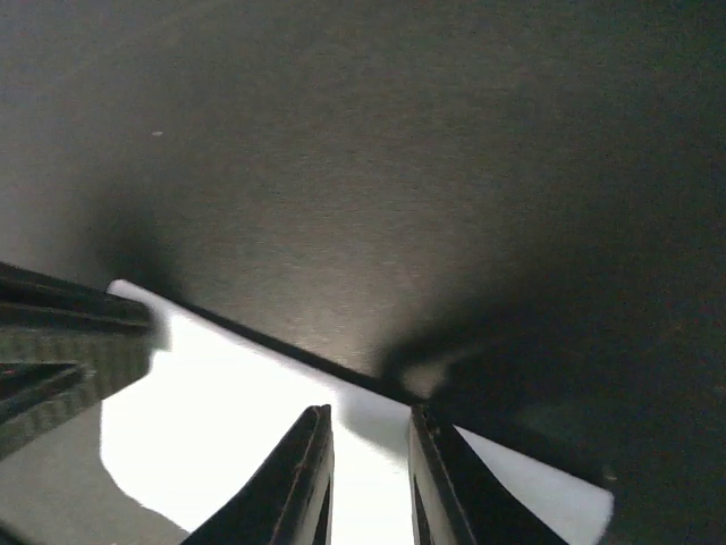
Query: Depth estimate for point (277, 81), please.
Result: Roughly 103 millimeters
Query: What's the camera depth reading for point (486, 447)?
Result: Roughly 95 millimeters
Query: Could you tell me how far apart point (720, 125) and point (546, 110) really are?
Result: Roughly 27 millimeters
Query: Please report the distance between the lens and point (546, 110).
Result: Roughly 82 millimeters
Query: I'd like to know how much farther point (287, 126) is than point (300, 517) from where the camera is.
Result: Roughly 45 millimeters
Query: how far away is point (634, 354) from the camera in this shot
Result: Roughly 83 millimeters
Query: please estimate depth for point (720, 125)
Result: Roughly 73 millimeters
